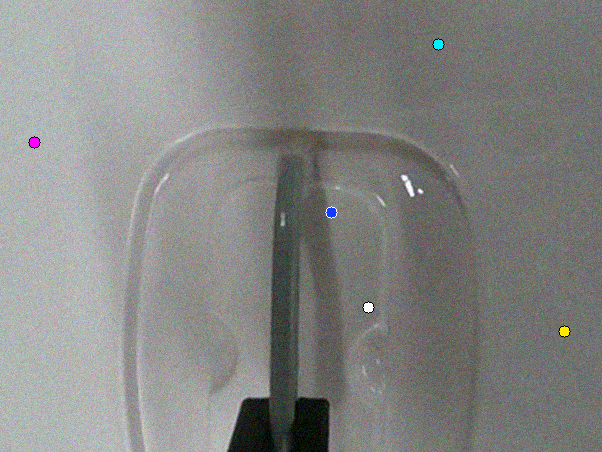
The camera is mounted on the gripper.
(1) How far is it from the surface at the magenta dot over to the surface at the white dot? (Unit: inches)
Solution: ~4.2 inches
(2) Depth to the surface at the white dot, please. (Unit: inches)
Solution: ~7.6 inches
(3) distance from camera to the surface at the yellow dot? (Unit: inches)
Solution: ~7.5 inches
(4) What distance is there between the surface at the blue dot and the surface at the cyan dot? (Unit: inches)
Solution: ~2.1 inches
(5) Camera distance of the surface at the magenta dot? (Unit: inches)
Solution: ~7.7 inches
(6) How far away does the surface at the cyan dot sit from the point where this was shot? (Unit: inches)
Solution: ~7.1 inches
